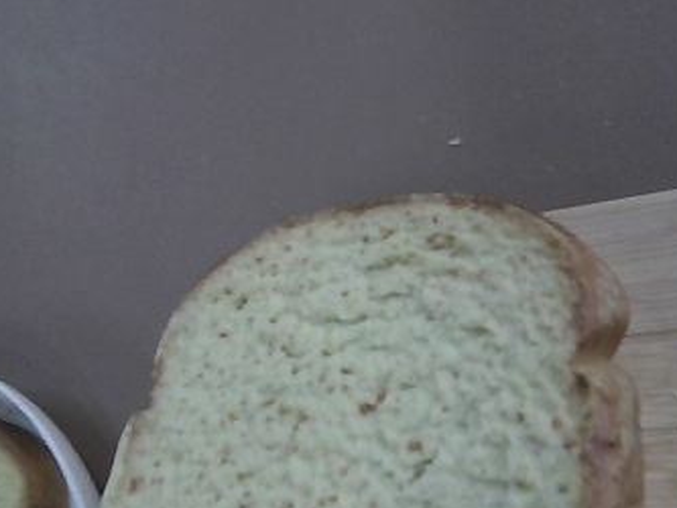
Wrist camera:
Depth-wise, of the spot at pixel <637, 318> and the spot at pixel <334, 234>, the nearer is the spot at pixel <334, 234>.
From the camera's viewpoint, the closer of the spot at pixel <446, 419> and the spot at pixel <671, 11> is the spot at pixel <446, 419>.
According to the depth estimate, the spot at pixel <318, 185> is 32.8 cm from the camera.
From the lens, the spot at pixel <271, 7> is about 35.4 cm away.
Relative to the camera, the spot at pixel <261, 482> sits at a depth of 17.7 cm.
